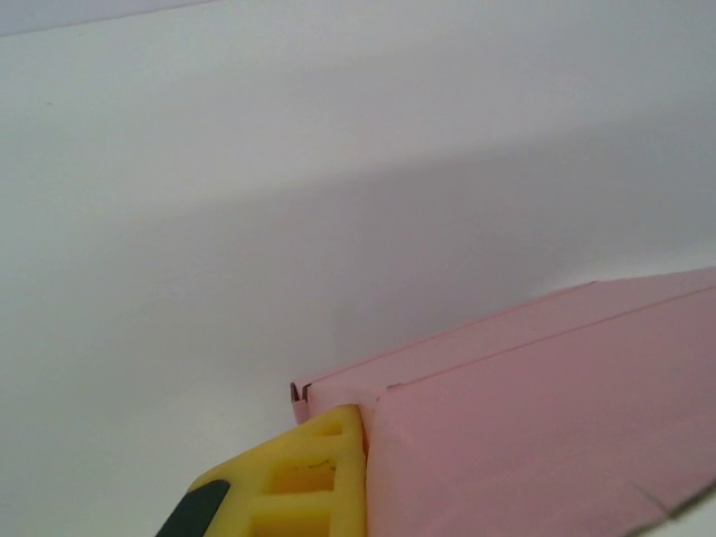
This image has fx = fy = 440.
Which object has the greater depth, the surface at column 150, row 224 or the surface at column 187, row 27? The surface at column 187, row 27
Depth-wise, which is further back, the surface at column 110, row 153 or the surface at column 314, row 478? The surface at column 110, row 153
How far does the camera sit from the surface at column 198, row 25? Roughly 0.36 metres
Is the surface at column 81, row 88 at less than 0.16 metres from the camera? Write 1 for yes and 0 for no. 0
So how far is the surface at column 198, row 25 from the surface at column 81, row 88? Roughly 0.11 metres
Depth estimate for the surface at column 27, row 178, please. Roughly 0.30 metres
